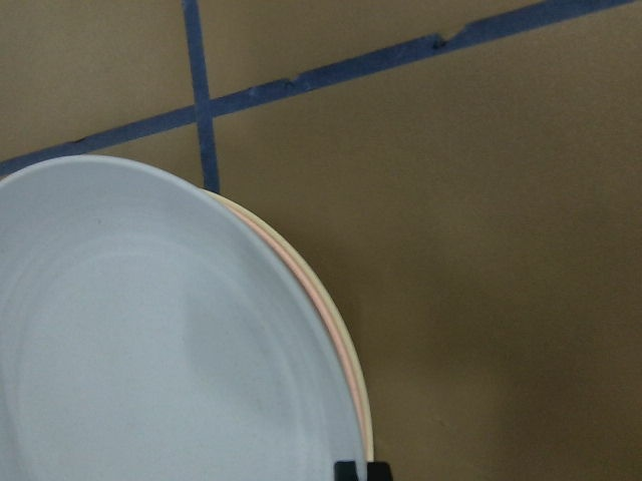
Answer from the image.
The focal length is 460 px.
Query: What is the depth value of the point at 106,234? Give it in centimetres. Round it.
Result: about 20 centimetres
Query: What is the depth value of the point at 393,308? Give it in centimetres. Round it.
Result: about 21 centimetres
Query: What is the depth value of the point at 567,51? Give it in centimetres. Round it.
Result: about 18 centimetres
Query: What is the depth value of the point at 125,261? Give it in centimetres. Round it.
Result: about 21 centimetres
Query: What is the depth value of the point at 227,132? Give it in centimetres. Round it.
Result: about 24 centimetres
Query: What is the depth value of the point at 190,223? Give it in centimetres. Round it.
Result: about 19 centimetres
